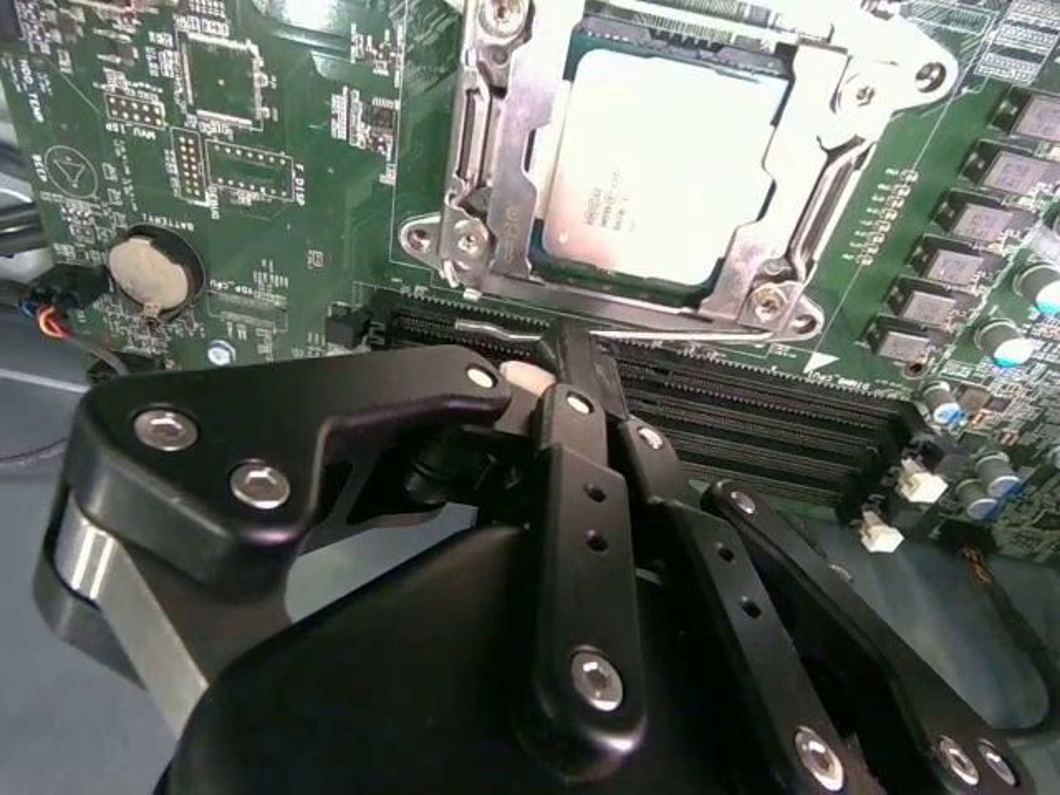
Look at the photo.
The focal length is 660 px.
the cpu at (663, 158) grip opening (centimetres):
4
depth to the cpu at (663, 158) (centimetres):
13
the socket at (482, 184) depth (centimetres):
14
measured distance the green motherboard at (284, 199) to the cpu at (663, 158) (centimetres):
9
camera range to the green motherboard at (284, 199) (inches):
6
